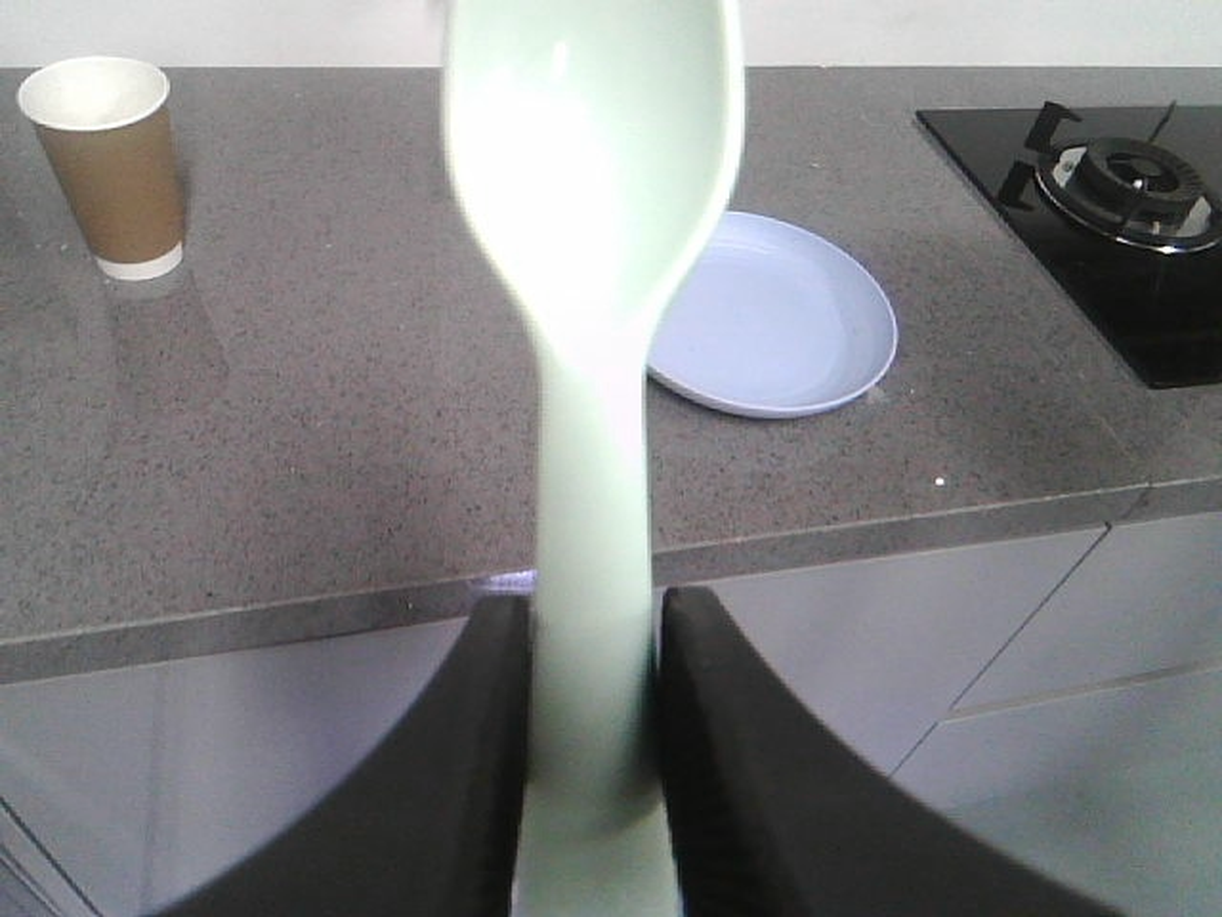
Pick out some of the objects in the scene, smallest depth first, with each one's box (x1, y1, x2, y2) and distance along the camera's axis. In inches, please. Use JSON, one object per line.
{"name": "brown paper cup", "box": [17, 57, 183, 281], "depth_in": 22.6}
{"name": "white plate", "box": [649, 212, 897, 418], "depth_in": 28.1}
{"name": "black gas stove", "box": [918, 103, 1222, 388], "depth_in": 33.3}

